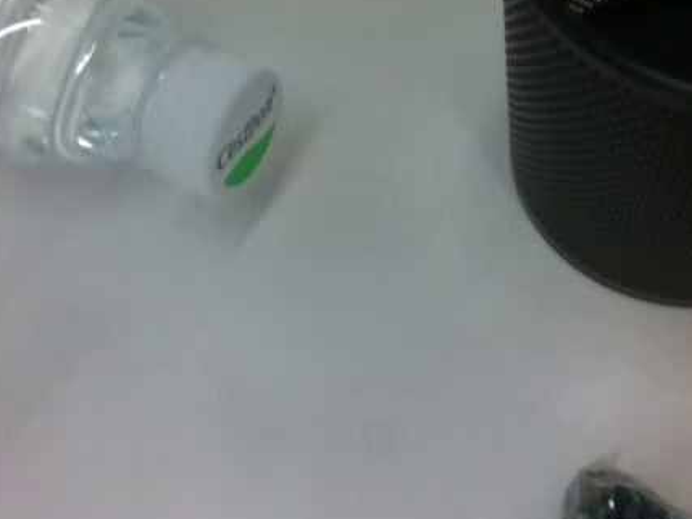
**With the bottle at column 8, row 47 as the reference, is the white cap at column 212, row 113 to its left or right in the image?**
Right

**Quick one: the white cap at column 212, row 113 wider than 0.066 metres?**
No

